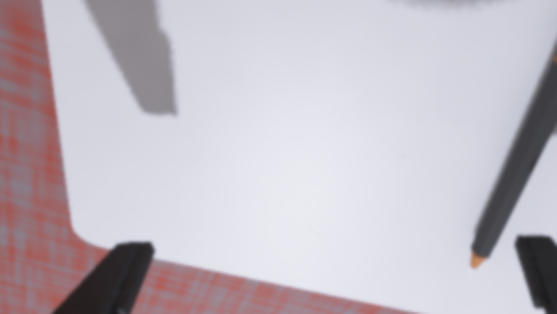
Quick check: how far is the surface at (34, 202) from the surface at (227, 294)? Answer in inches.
3.1 in
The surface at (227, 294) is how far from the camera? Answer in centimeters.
20.0 cm
